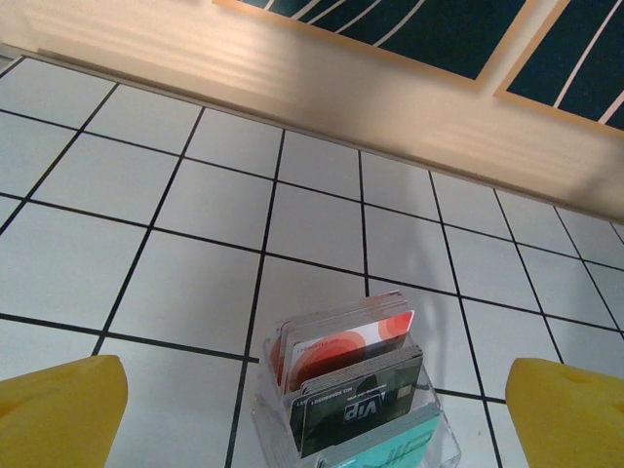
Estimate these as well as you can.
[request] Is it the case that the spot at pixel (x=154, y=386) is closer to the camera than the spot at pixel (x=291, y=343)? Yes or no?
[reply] No
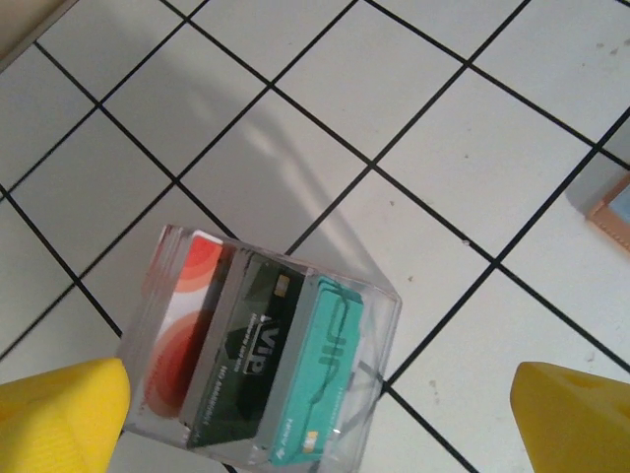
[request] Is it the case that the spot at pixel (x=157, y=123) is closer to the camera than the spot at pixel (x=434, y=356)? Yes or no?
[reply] No
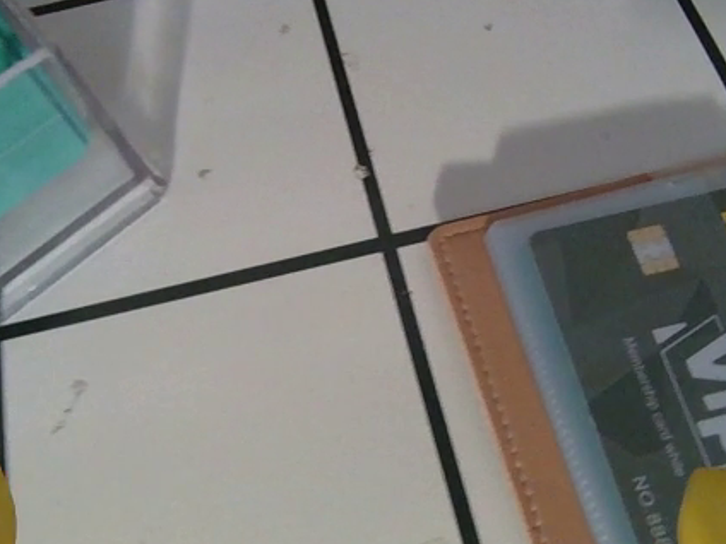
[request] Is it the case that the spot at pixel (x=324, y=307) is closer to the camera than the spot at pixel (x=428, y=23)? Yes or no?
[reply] Yes
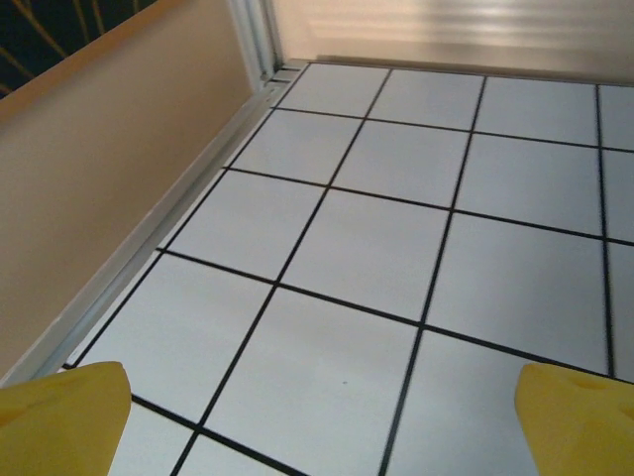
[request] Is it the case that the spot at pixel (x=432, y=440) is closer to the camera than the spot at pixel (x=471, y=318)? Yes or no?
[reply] Yes
